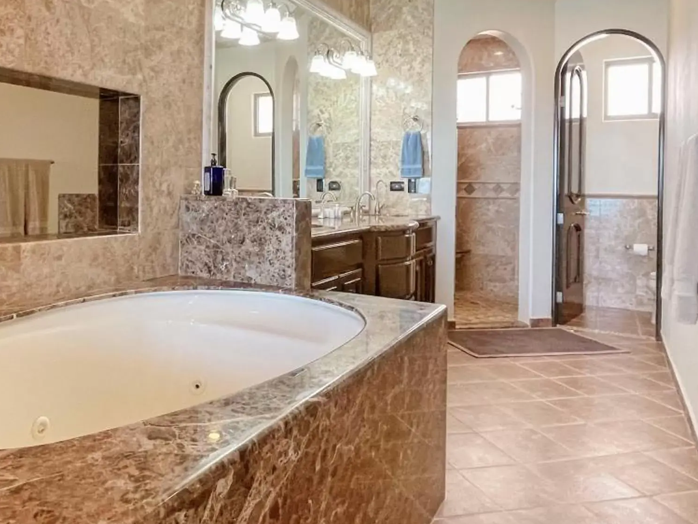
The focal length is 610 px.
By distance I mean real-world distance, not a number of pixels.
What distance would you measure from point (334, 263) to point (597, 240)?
373 cm

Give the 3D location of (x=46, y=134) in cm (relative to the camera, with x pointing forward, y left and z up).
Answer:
(231, 127, 53)

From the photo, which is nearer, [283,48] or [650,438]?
[650,438]

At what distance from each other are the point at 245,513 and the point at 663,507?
6.36 ft

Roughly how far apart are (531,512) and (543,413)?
976 mm

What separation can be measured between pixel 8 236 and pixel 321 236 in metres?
1.46

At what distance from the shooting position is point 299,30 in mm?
3747

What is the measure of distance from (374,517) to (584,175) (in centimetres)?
519

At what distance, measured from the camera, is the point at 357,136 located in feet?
15.4

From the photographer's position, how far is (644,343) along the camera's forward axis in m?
4.76

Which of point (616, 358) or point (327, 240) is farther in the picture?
point (616, 358)

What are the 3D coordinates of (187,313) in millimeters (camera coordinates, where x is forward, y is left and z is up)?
(2187, 601, -185)

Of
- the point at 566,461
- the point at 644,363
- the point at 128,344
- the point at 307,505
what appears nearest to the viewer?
the point at 307,505

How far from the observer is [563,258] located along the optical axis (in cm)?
511

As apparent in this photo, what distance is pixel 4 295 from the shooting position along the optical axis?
183 cm

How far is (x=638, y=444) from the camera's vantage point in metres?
2.95

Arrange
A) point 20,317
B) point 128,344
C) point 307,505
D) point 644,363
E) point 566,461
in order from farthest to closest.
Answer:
1. point 644,363
2. point 566,461
3. point 128,344
4. point 20,317
5. point 307,505

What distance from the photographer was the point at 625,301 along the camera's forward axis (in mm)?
6084

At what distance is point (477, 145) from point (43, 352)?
5.34 m

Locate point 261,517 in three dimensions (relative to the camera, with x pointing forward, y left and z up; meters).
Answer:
(1.02, 0.15, -0.40)

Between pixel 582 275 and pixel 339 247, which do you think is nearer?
pixel 339 247

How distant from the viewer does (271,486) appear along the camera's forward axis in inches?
41.4

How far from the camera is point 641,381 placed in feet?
12.7
